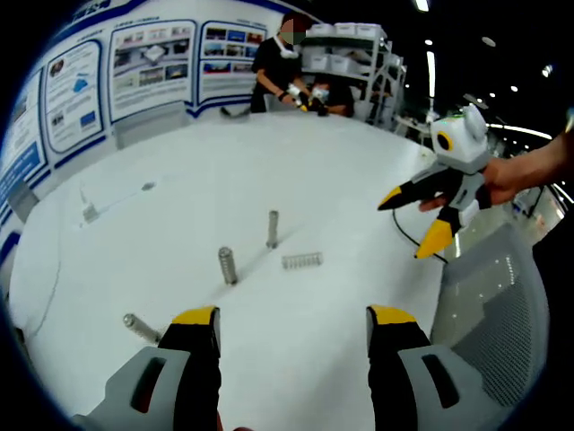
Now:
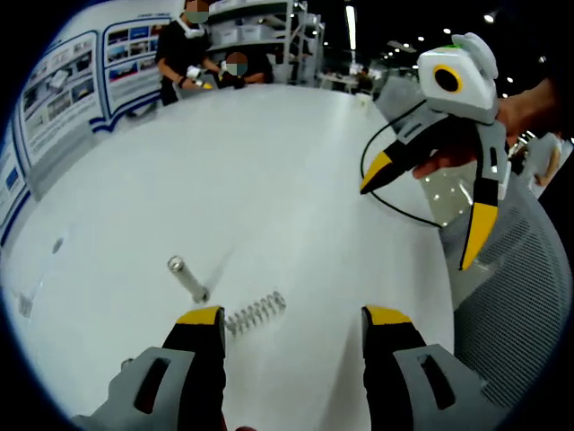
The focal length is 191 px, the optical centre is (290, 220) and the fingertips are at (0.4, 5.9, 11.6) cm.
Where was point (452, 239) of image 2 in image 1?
[450, 272]
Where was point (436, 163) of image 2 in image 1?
[436, 202]
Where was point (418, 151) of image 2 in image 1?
[423, 190]
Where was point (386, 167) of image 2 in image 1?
[396, 196]
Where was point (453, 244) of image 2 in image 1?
[449, 277]
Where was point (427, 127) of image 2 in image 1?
[432, 174]
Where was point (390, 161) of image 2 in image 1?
[400, 192]
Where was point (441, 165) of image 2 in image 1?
[440, 204]
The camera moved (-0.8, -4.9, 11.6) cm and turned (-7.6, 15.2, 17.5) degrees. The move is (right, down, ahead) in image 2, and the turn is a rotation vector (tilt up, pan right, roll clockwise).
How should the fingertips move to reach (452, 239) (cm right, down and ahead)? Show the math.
Same point in image 1: (450, 272)
Lens distortion: too large to triangulate
Depth ≈ 19.8 cm
Right of the camera ≈ 23.1 cm
Down from the camera ≈ 2.7 cm
From the fingertips = (right, down, depth) - fingertips = (23.1, 2.7, 19.8) - (0.4, 5.9, 11.6) = (22.7, -3.2, 8.2) cm
Between the fingers? no
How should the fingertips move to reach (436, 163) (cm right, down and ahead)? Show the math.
Same point in image 1: (436, 202)
Lens distortion: too large to triangulate
Depth ≈ 15.4 cm
Right of the camera ≈ 15.7 cm
Down from the camera ≈ -6.0 cm
From the fingertips = (right, down, depth) - fingertips = (15.7, -6.0, 15.4) - (0.4, 5.9, 11.6) = (15.3, -11.9, 3.8) cm
Between the fingers? no
